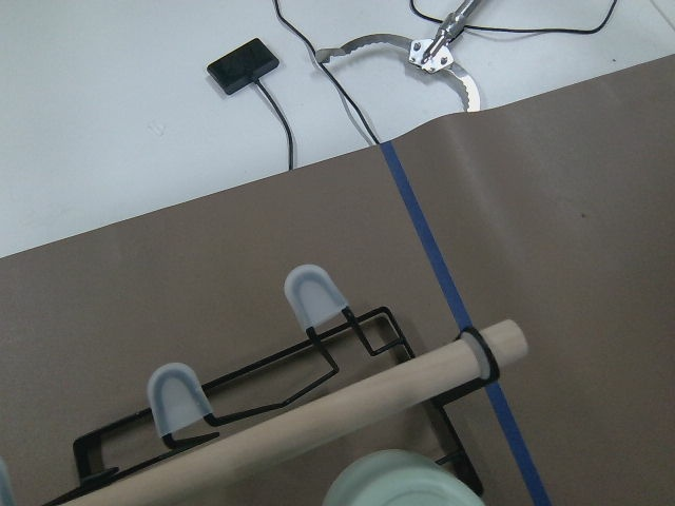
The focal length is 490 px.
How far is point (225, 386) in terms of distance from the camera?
0.343 meters

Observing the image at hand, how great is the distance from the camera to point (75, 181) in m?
0.533

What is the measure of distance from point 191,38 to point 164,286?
373mm

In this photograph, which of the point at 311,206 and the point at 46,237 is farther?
the point at 46,237

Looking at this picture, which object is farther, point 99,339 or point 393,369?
point 99,339

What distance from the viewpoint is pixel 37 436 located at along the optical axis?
338mm

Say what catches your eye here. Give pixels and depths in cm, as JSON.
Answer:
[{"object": "wooden dowel", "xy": [316, 416], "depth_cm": 15.8}]

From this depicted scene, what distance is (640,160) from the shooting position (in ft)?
1.273

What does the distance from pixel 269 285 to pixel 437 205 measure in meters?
0.144

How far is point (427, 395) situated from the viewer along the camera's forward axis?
6.36 inches

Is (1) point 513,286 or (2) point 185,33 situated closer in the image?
(1) point 513,286

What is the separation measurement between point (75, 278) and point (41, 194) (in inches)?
8.17

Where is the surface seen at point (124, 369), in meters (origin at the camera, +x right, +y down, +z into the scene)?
(-0.153, 0.082, 0.352)

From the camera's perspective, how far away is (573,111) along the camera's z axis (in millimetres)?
408

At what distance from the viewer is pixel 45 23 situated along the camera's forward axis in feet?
2.062

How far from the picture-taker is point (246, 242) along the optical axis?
384 mm

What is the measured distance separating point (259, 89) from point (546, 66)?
32.9cm

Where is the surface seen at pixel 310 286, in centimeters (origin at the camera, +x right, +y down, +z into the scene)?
(-1.1, 1.2, 19.5)
